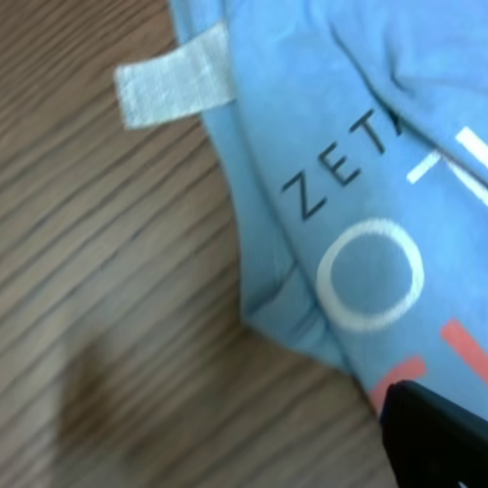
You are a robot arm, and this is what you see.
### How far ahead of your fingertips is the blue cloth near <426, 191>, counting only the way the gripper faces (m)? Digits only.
0.075

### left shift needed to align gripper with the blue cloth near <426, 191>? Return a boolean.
False

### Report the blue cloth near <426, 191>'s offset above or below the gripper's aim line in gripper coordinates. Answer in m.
up 0.024

